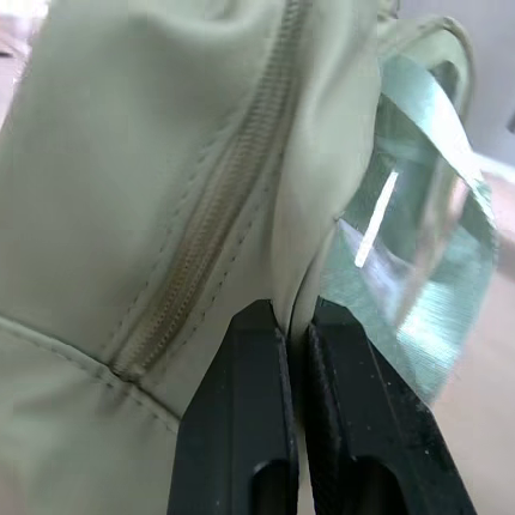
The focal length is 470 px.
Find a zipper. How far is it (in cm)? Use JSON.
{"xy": [234, 179], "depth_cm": 9.7}
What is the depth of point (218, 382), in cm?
6.7
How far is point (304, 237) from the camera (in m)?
0.081
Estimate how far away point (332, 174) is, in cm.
8.4
